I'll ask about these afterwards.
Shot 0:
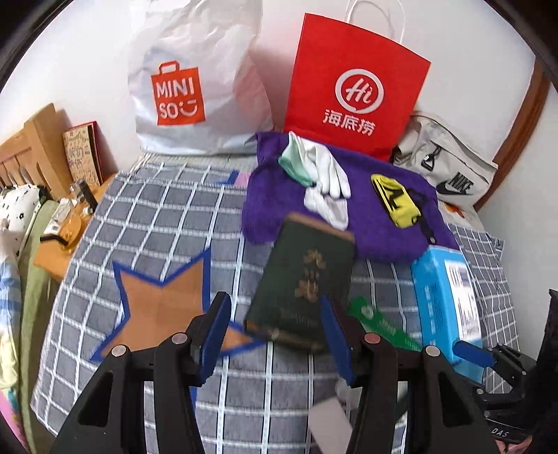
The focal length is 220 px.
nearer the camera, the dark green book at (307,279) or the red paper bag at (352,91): dark green book
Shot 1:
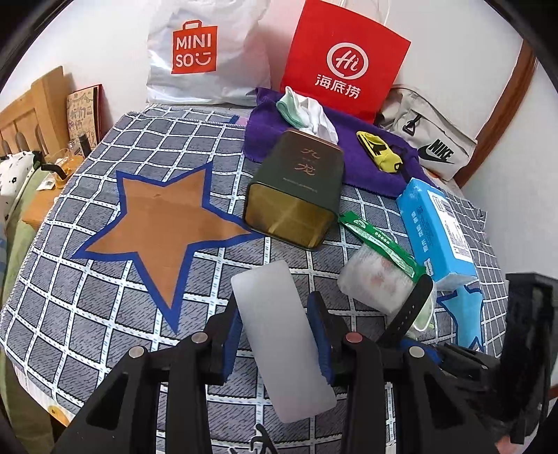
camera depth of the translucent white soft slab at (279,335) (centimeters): 9.0
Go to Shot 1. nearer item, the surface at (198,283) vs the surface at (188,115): surface at (198,283)
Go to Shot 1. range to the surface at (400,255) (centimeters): 21.0
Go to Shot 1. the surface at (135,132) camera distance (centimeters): 25.2
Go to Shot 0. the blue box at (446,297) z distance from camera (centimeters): 19.5
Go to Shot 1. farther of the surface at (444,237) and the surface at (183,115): surface at (183,115)
